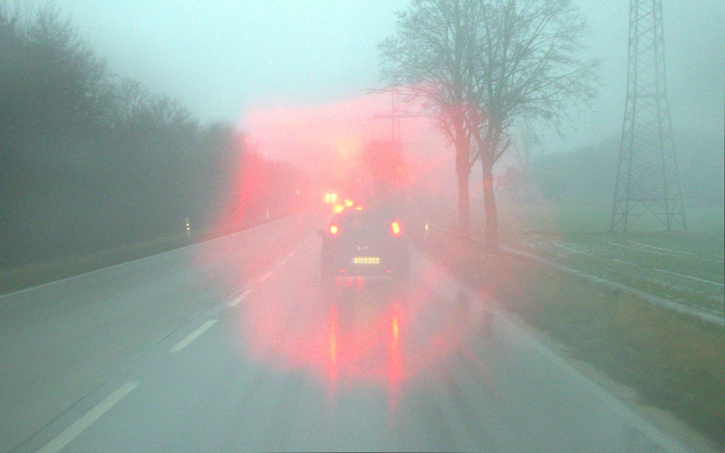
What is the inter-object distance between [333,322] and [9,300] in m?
5.67

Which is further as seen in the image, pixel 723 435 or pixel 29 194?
pixel 29 194

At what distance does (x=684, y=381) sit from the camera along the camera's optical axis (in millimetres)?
11136

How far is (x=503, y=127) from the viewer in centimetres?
4365

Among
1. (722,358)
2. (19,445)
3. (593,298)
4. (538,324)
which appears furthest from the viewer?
(593,298)

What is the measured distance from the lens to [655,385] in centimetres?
1125

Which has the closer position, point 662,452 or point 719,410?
point 662,452

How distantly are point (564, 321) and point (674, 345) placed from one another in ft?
9.85

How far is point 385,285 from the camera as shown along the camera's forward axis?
2296 cm

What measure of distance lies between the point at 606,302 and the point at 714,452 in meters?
8.66

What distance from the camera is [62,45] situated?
45.0 m

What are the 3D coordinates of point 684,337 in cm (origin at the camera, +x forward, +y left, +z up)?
(1495, -375, -132)

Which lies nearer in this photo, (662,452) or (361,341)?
(662,452)

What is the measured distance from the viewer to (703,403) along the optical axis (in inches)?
389

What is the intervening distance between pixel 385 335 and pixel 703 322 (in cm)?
844

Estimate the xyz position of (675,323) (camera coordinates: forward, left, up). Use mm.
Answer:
(15258, -3717, -1187)

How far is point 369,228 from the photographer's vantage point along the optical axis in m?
23.1

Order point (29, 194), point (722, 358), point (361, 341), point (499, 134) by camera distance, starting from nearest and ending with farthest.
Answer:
point (722, 358) → point (361, 341) → point (29, 194) → point (499, 134)

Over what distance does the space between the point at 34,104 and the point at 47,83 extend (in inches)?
33.4

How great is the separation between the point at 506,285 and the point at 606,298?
6266 mm

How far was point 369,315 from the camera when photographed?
75.4 feet

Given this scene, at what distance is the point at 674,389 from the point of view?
409 inches

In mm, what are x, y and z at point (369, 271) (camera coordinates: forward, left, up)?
(22972, -163, -885)
